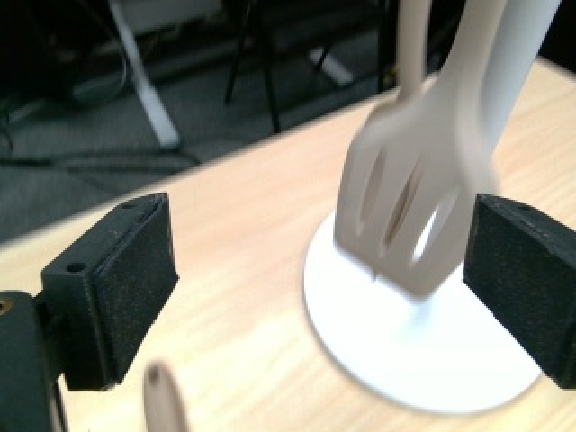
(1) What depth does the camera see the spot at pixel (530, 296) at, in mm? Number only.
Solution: 81
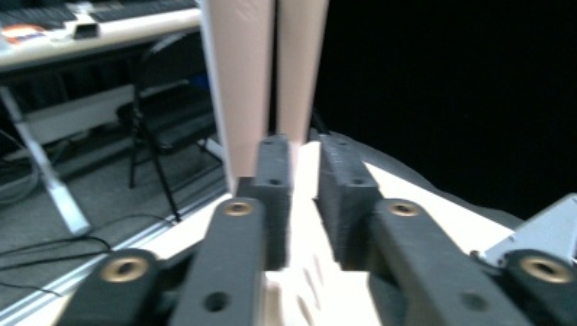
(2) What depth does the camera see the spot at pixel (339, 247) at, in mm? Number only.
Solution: 88
